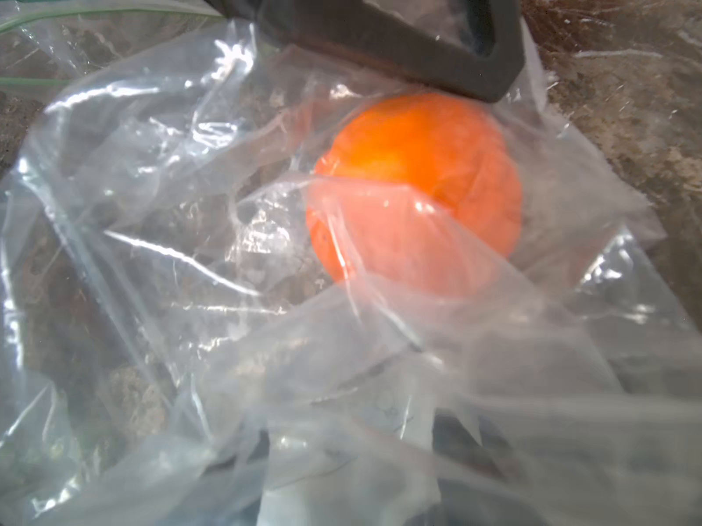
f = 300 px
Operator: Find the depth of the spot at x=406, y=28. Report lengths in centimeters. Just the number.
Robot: 7.2
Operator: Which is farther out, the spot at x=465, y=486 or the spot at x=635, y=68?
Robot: spot at x=635, y=68
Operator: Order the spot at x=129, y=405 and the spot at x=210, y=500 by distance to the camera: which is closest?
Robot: spot at x=210, y=500
